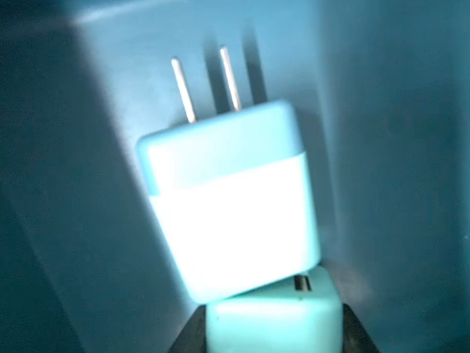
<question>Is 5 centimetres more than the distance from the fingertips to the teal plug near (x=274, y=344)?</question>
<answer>Yes.</answer>
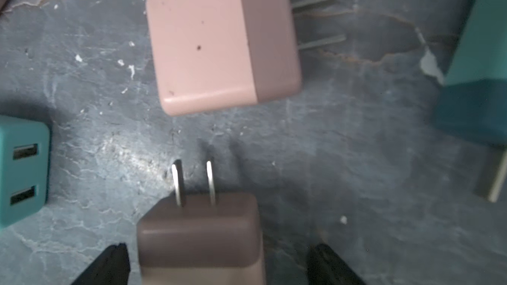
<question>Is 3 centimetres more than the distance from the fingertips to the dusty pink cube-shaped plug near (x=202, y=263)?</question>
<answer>Yes.</answer>
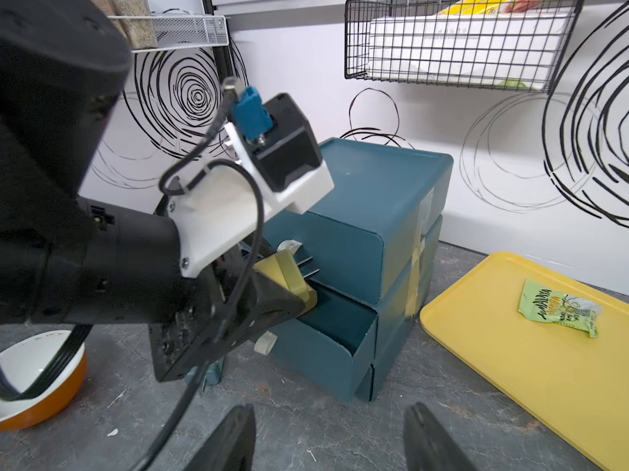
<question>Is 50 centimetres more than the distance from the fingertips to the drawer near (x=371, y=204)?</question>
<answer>Yes.</answer>
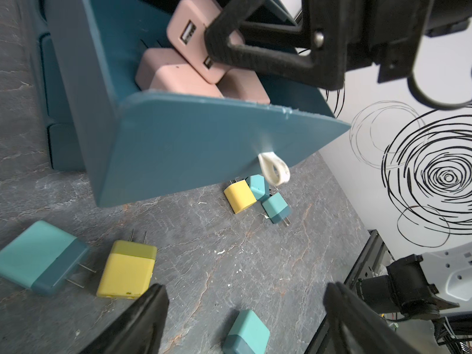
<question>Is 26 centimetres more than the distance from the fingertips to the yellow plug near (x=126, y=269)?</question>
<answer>Yes.</answer>
